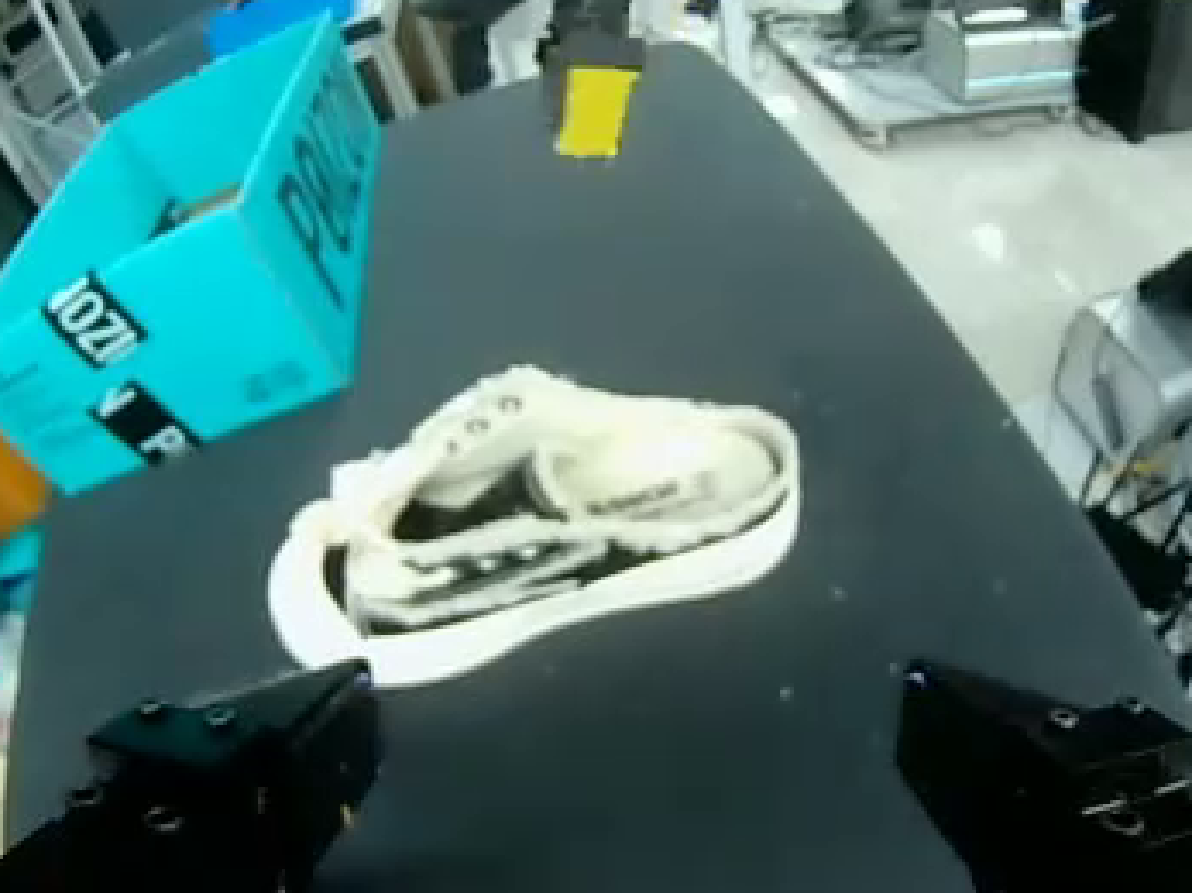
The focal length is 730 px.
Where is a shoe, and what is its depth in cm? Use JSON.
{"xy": [551, 503], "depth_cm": 30.4}
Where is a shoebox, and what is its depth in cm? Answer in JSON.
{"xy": [176, 300], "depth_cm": 36.9}
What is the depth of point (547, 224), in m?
0.54
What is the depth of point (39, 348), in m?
0.35
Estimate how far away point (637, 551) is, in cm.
30.4
